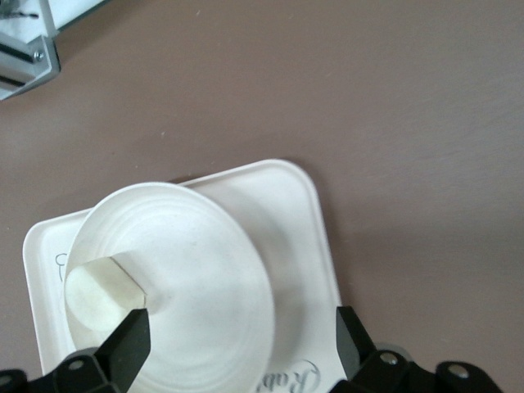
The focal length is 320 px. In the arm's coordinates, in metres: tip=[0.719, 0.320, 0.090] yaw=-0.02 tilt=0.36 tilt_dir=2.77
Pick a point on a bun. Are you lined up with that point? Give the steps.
Bun: pixel (98, 291)
Spot straight below the gripper: (287, 274)
Error right in the image ≈ -0.148 m
Error up in the image ≈ -0.014 m
Image right, in the arm's axes = (cos(yaw), sin(yaw)) = (cos(-0.02), sin(-0.02)) = (1.000, -0.020)
Image up, in the arm's axes = (-sin(yaw), cos(yaw)) = (0.020, 1.000)
Move = error right × image right + error up × image up = -0.148 × (1.000, -0.020) + (-0.014) × (0.020, 1.000) = (-0.148, -0.011) m
Target = tip + move = (0.719, 0.320) + (-0.148, -0.011) = (0.571, 0.309) m
Distance to move = √((-0.148)² + (-0.011)²) = 0.148 m
Lined up (within 0.02 m)? 0.148 ≥ 0.02, so no
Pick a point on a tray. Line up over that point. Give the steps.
Tray: pixel (308, 229)
Spot straight below the gripper: (287, 274)
Error right in the image ≈ 0.017 m
Error up in the image ≈ 0.035 m
Image right, in the arm's axes = (cos(yaw), sin(yaw)) = (cos(-0.02), sin(-0.02)) = (1.000, -0.020)
Image up, in the arm's axes = (-sin(yaw), cos(yaw)) = (0.020, 1.000)
Move = error right × image right + error up × image up = 0.017 × (1.000, -0.020) + 0.035 × (0.020, 1.000) = (0.018, 0.035) m
Target = tip + move = (0.719, 0.320) + (0.018, 0.035) = (0.737, 0.355) m
Distance to move = √(0.018² + 0.035²) = 0.039 m
Lined up already (within 0.02 m)? 0.039 ≥ 0.02, so no
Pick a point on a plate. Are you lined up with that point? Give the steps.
Plate: pixel (196, 277)
Spot straight below the gripper: (287, 274)
Error right in the image ≈ -0.080 m
Error up in the image ≈ -0.009 m
Image right, in the arm's axes = (cos(yaw), sin(yaw)) = (cos(-0.02), sin(-0.02)) = (1.000, -0.020)
Image up, in the arm's axes = (-sin(yaw), cos(yaw)) = (0.020, 1.000)
Move = error right × image right + error up × image up = -0.080 × (1.000, -0.020) + (-0.009) × (0.020, 1.000) = (-0.080, -0.007) m
Target = tip + move = (0.719, 0.320) + (-0.080, -0.007) = (0.639, 0.313) m
Distance to move = √((-0.080)² + (-0.007)²) = 0.080 m
Lined up (within 0.02 m)? 0.080 ≥ 0.02, so no
